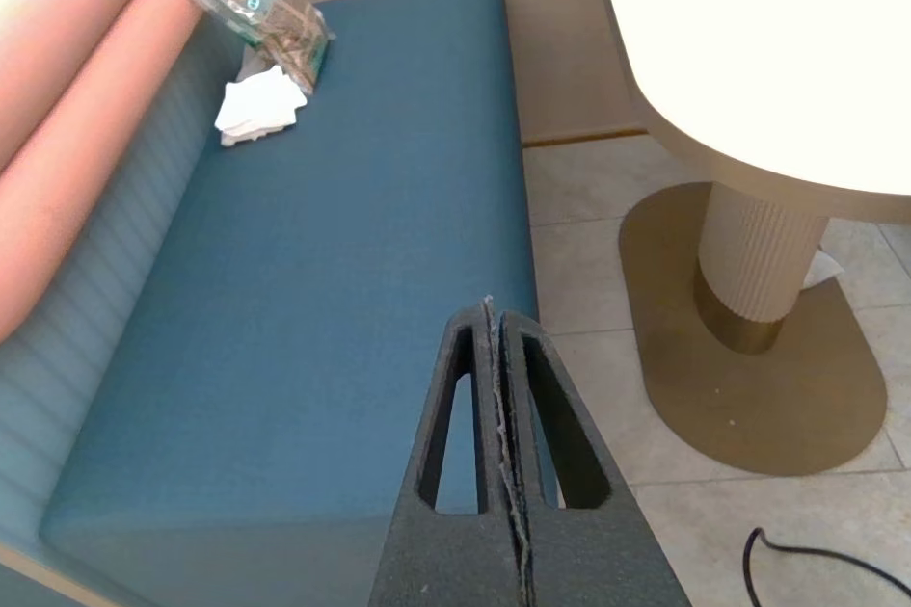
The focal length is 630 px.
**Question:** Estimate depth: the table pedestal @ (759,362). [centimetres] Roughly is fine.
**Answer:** ~113 cm

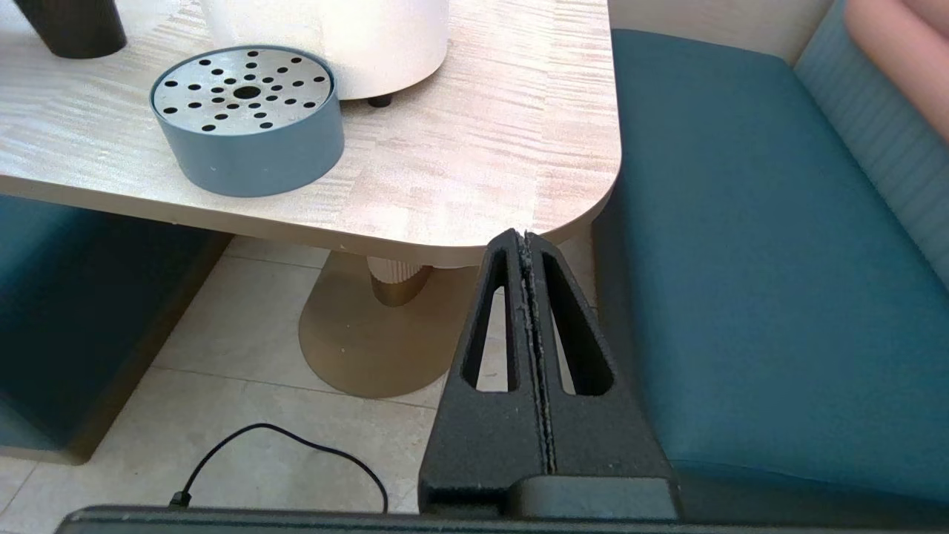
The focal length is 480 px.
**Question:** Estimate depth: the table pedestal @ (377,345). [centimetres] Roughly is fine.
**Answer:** ~110 cm

